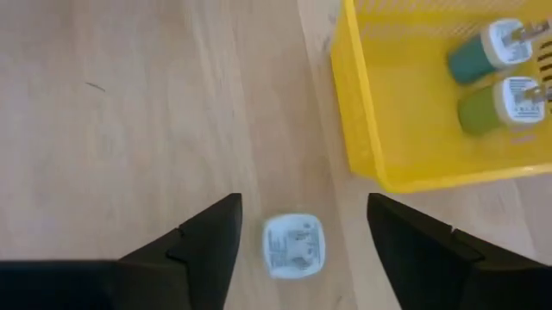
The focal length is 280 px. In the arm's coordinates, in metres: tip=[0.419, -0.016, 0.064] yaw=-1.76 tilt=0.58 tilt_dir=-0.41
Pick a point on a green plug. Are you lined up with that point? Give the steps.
Green plug: at (293, 245)
Spot straight below the gripper: (281, 207)
Error right in the picture ≈ 0.004 m
Error up in the picture ≈ -0.021 m
Picture right, in the arm's axes = (cos(yaw), sin(yaw)) = (cos(-1.76), sin(-1.76)) = (-0.188, -0.982)
Picture up, in the arm's axes = (-sin(yaw), cos(yaw)) = (0.982, -0.188)
Move = error right · picture right + error up · picture up = 0.004 · (-0.188, -0.982) + (-0.021) · (0.982, -0.188) = (-0.021, 0.000) m
New position = tip + move = (0.419, -0.016) + (-0.021, 0.000) = (0.398, -0.016) m
Length of the move = √((-0.021)² + 0.000²) = 0.021 m
Lined up (within 0.02 m)? 0.021 ≥ 0.02, so no
